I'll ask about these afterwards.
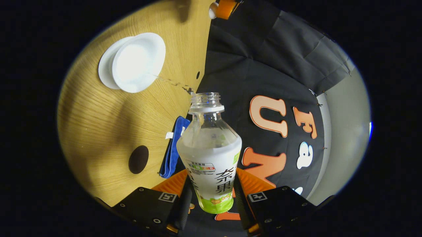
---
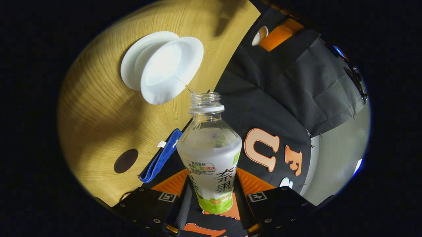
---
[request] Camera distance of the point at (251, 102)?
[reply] 77.9 cm.
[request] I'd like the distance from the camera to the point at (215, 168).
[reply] 7.8 cm.
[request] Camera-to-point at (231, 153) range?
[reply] 7.7 cm.
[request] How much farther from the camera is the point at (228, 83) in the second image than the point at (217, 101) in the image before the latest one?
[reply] 72.3 cm.
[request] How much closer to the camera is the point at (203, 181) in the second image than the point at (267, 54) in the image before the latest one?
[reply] 51.9 cm.
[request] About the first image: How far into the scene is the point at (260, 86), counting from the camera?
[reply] 70.2 cm.
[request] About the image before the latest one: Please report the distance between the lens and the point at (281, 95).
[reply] 70.1 cm.
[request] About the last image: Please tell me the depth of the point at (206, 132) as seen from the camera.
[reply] 8.5 cm.
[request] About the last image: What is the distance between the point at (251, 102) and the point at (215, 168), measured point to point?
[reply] 79.4 cm.
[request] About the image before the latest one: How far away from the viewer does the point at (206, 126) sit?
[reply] 8.7 cm.
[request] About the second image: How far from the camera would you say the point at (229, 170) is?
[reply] 8.5 cm.
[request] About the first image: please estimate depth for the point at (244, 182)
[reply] 9.3 cm.
